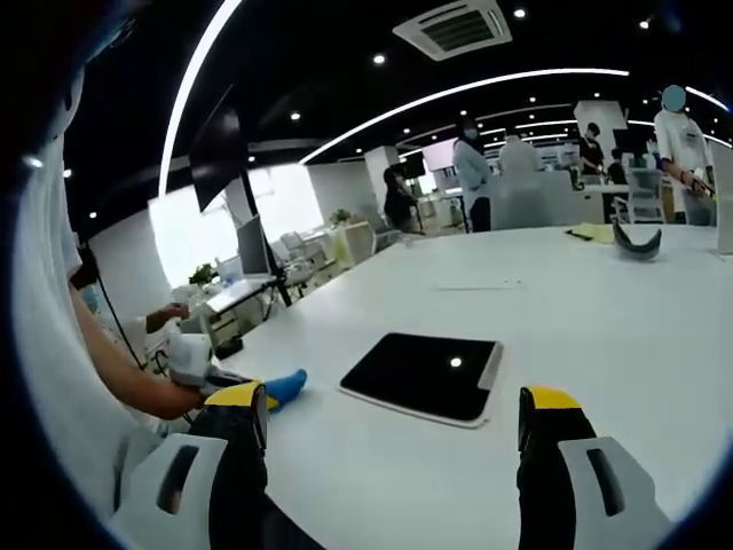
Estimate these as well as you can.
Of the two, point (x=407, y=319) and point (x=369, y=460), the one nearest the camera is point (x=369, y=460).
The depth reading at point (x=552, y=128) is 4.2 m.
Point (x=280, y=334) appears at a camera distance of 0.6 m.
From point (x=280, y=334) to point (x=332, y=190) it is 5.6 m.
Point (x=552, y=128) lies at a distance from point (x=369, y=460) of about 7.3 m.
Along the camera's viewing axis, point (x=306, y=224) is 5.3 m out.
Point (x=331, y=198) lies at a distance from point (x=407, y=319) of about 5.6 m.
